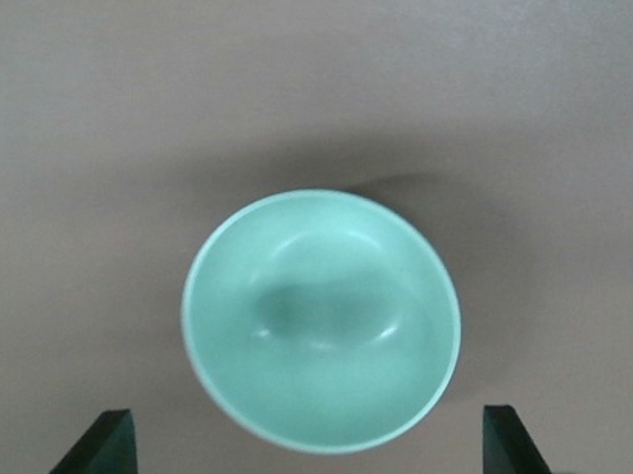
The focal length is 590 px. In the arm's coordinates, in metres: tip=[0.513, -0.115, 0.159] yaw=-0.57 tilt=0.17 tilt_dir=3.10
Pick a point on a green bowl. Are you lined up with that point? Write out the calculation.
Green bowl: at (322, 314)
Spot straight below the gripper: (366, 258)
Offset right in the image: about -0.025 m
Offset up in the image: about -0.034 m
Image right, in the arm's axes = (cos(yaw), sin(yaw)) = (cos(-0.57), sin(-0.57)) = (0.842, -0.540)
Image up, in the arm's axes = (-sin(yaw), cos(yaw)) = (0.540, 0.842)
Move = offset right * image right + offset up * image up = -0.025 * (0.842, -0.540) + (-0.034) * (0.540, 0.842) = (-0.039, -0.015) m
New position = tip + move = (0.513, -0.115) + (-0.039, -0.015) = (0.474, -0.130) m
Length of the move = sqrt((-0.039)^2 + (-0.015)^2) = 0.042 m
Lined up (within 0.02 m)? 0.042 >= 0.02, so no
